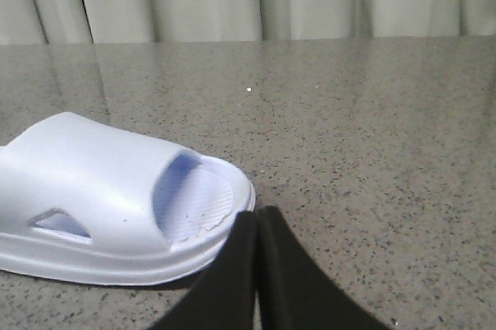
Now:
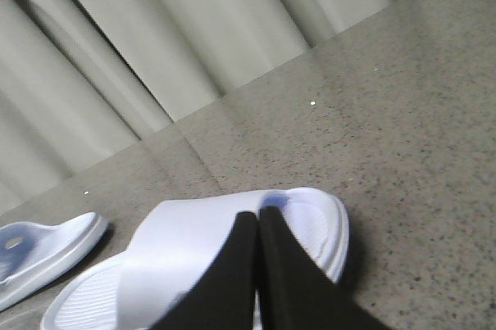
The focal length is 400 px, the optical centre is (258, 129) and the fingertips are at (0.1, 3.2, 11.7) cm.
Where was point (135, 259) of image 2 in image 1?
[16, 157]
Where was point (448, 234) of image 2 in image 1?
[333, 249]
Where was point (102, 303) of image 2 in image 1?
out of view
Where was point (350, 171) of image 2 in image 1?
[264, 164]
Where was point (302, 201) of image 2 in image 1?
[214, 172]
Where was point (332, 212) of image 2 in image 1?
[242, 192]
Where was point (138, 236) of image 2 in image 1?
[27, 136]
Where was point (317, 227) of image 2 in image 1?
[221, 200]
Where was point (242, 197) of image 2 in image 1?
[157, 143]
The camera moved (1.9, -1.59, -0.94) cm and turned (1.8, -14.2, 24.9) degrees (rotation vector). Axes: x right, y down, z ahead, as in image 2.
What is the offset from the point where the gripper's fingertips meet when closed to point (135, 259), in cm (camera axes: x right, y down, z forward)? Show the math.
Same point in image 1: (16, 157)
Lens distortion: small
With the camera's turn undone = (16, 157) rotated by (-1.8, 14.2, -24.9) degrees = (165, 236)
Shift in x = 165 − 135 = 30 px
Pixels from centre = 165 − 258 = -93 px
Depth = (focal length × move right − pixels from centre × move ahead) ÷ shift = (400 × 1.9 − (-93) × (-0.94)) ÷ 30 = (760 − 87.42) ÷ 30 = 672.58 ÷ 30 = 22.4 cm
Right of the camera = (x − centre x) × depth ÷ focal length = (135 − 258) × 22.4 ÷ 400 = -6.9 cm
Down from the camera = (y − centre y) × depth ÷ focal length = (259 − 129) × 22.4 ÷ 400 = 7.3 cm
Offset = (right, down, depth) − fingertips = (-6.9, 7.3, 22.4) − (0.1, 3.2, 11.7) = (-7.0, 4.1, 10.7) cm
Is that point where the fingertips would close? no
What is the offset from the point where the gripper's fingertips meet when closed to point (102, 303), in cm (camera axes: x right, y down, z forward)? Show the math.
Same point in image 1: out of view, so can't triangulate
Depth ≈ 29.3 cm
Right of the camera ≈ -11.3 cm
Down from the camera ≈ 12.6 cm
Offset = (right, down, depth) − fingertips = (-11.3, 12.6, 29.3) − (0.1, 3.2, 11.7) = (-11.4, 9.4, 17.6) cm
Is that point where the fingertips would close? no
